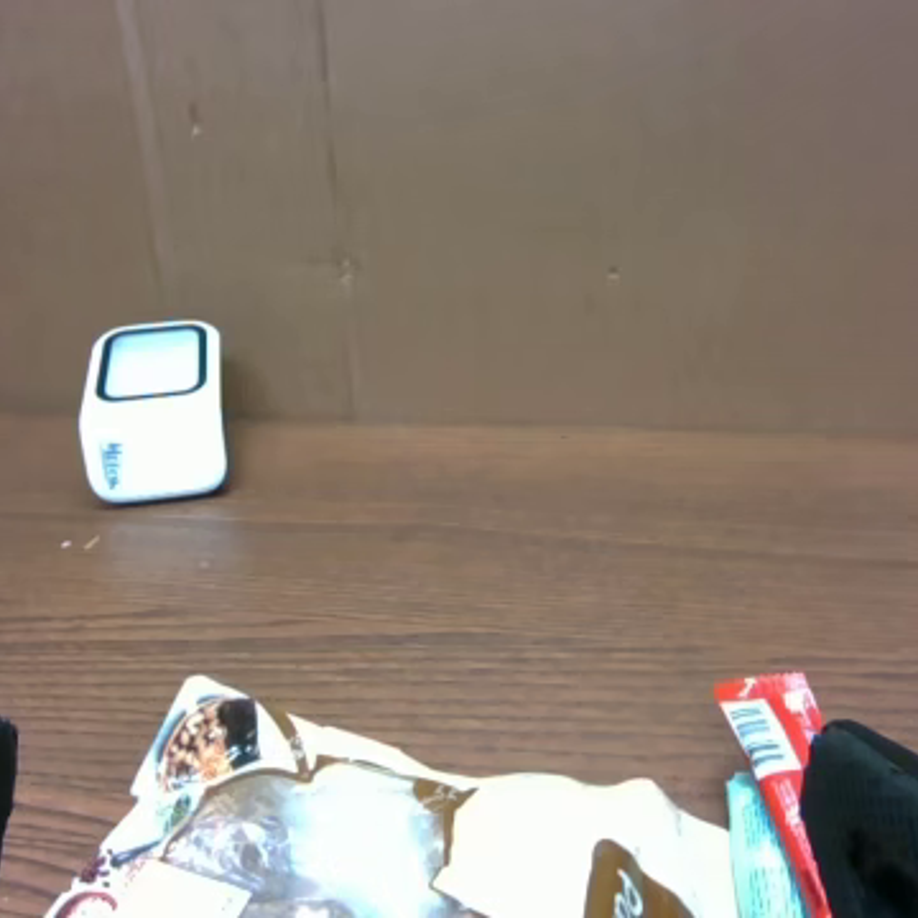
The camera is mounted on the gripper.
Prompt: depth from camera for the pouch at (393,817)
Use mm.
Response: ~266 mm

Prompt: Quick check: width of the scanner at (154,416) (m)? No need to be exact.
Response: ~0.09 m

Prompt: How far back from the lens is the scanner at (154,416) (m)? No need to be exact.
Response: ~0.52 m

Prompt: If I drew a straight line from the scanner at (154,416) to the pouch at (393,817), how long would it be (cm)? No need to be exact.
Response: ~33 cm

